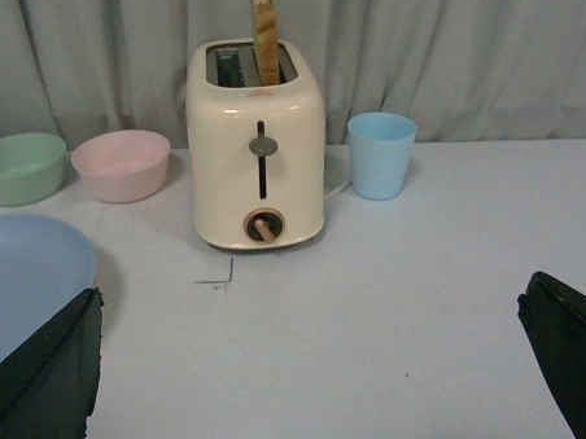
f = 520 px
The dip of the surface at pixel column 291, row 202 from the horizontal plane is 87 deg.
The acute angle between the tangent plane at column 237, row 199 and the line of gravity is 2 deg.
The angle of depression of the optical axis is 34 deg.
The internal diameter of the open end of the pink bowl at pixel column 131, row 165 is 112 millimeters.
